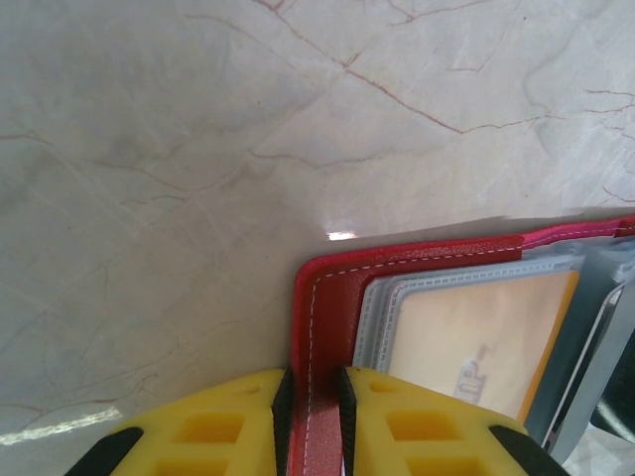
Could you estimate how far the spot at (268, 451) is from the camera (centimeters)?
6.1
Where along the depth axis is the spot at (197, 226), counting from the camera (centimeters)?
6.8
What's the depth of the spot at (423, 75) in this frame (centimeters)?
7.2
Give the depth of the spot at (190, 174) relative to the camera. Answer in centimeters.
6.3
